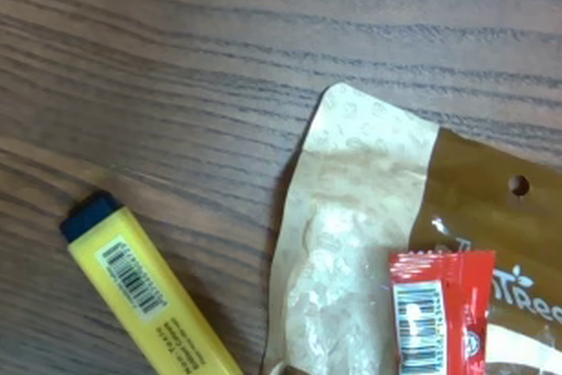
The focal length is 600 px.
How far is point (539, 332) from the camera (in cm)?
19.8
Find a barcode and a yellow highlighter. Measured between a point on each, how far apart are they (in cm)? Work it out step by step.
Barcode: pixel (421, 324), depth ≈ 18.7 cm
Yellow highlighter: pixel (116, 255), depth ≈ 20.7 cm
Difference in the image plane ≈ 10.1 cm
Depth difference = 20.7 - 18.7 = 2.0 cm
Total distance = sqrt(difference in the image plane^2 + depth difference^2) = sqrt(10.1^2 + 2.0^2) = 10.3 cm
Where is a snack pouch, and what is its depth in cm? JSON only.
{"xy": [401, 187], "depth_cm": 20.5}
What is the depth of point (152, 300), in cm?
20.9
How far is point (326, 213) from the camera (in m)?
0.200
